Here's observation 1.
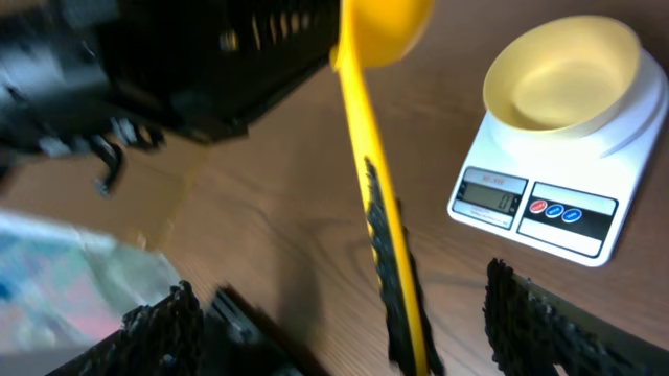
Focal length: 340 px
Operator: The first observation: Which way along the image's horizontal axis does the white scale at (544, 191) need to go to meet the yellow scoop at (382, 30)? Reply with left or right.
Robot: left
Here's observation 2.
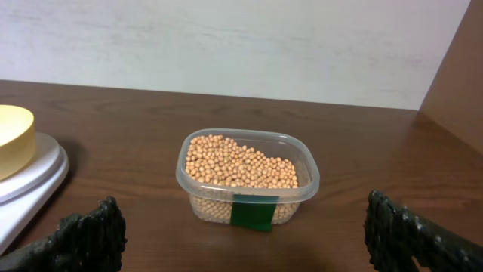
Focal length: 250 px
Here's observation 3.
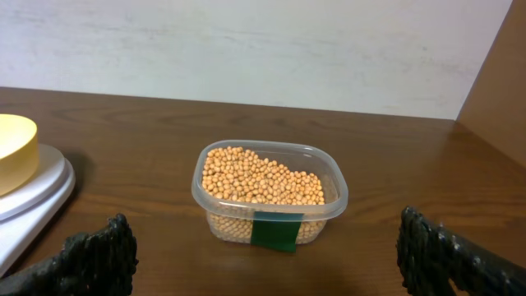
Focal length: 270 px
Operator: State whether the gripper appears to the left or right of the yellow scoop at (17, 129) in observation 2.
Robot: right
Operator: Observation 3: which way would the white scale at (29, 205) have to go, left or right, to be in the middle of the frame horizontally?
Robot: right
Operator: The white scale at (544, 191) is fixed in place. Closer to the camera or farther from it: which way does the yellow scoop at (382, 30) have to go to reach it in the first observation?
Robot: farther
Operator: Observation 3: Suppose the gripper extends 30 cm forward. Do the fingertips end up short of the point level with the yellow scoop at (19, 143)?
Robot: no
